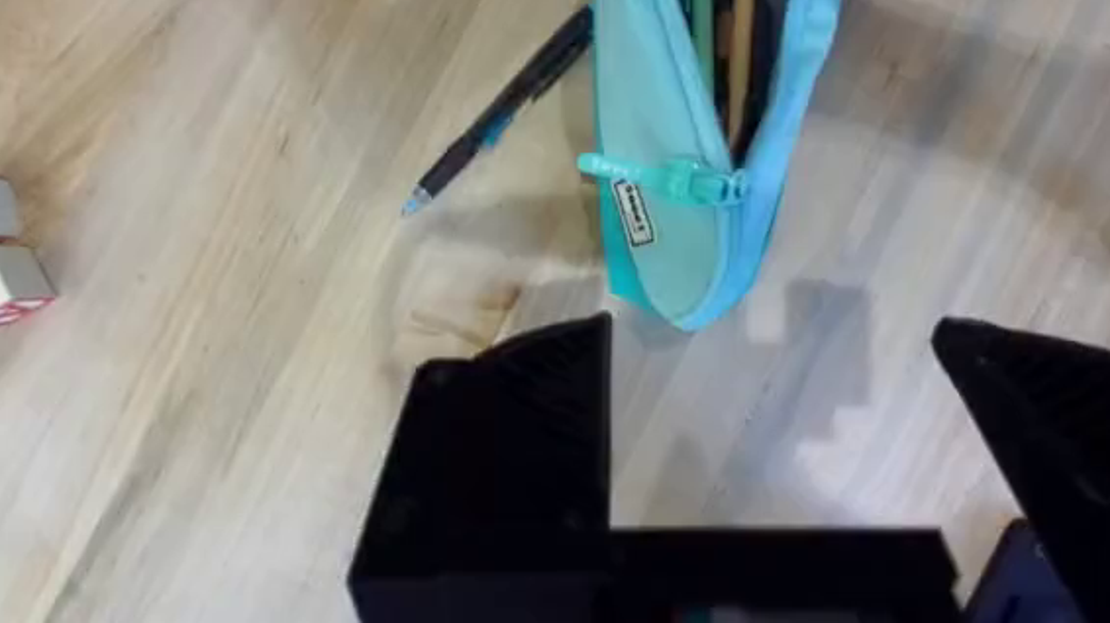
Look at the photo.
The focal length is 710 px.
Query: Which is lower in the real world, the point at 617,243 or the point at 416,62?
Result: point at 416,62
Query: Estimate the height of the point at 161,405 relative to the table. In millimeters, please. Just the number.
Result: 0
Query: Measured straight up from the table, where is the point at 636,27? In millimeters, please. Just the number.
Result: 87
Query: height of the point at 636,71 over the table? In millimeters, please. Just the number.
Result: 79
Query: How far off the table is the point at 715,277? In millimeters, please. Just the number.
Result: 71
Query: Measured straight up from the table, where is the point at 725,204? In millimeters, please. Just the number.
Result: 88
